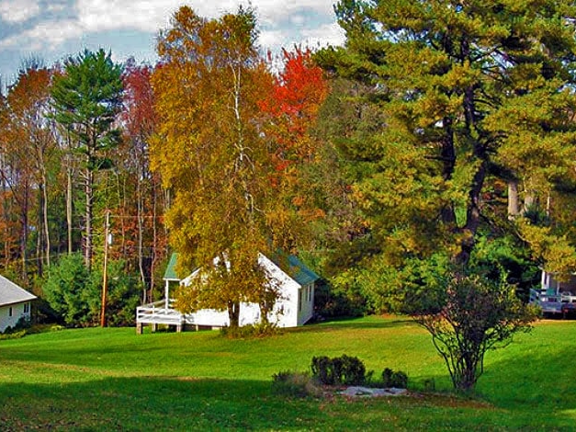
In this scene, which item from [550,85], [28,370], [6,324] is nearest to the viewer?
[28,370]

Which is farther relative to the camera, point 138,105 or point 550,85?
point 138,105

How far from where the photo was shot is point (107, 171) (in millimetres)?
46895

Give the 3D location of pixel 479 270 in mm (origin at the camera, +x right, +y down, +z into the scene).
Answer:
(8269, 2365, 27889)

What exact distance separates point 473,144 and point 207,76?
1069 cm

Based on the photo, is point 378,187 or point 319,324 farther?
point 319,324

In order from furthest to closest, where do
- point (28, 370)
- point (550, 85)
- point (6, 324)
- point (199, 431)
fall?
point (6, 324) > point (550, 85) > point (28, 370) > point (199, 431)

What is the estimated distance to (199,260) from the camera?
82.5ft

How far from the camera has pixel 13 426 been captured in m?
9.30

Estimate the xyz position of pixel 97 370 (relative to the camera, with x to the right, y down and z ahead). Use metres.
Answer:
(-5.20, 4.23, 17.81)

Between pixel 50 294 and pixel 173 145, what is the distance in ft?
70.2

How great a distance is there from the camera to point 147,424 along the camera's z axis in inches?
400

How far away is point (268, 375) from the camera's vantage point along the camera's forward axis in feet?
61.0

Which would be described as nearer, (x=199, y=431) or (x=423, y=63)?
(x=199, y=431)

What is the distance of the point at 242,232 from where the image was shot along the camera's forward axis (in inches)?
984

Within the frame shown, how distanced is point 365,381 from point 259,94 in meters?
13.6

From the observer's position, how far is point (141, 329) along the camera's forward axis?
3427cm

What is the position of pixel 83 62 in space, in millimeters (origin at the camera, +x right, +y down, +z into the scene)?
(-13723, -10249, 43657)

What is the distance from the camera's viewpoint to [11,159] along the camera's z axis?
48.7m

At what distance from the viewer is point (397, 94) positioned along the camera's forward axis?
2766 centimetres

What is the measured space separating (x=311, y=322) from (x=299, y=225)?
1281cm

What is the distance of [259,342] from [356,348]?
449 centimetres

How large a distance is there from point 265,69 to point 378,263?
10.9 metres
